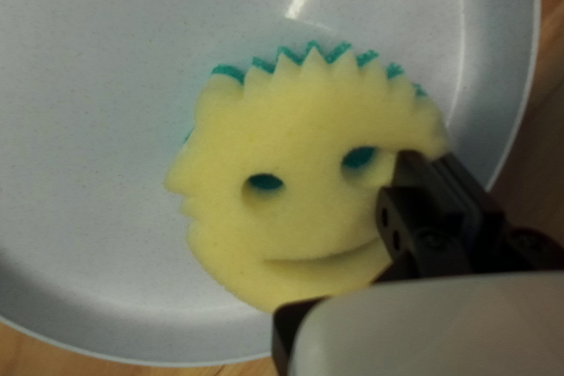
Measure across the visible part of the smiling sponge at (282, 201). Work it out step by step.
Actual span ≈ 9.9 cm
Opposite edges: (236, 296), (356, 55)
Span in pixels = √((356 − 236)² + (296 − 55)²) = 269 px
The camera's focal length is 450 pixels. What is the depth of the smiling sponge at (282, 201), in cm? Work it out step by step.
Depth = focal length × actual span ÷ span in pixels = 450 × 9.9 ÷ 269 = 16.6 cm
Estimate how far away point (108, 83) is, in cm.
17.3
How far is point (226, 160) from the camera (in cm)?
15.2
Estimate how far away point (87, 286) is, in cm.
21.4
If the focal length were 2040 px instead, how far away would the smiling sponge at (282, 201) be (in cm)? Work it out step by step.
Depth = focal length × actual span ÷ span in pixels = 2040 × 9.9 ÷ 269 = 75.1 cm
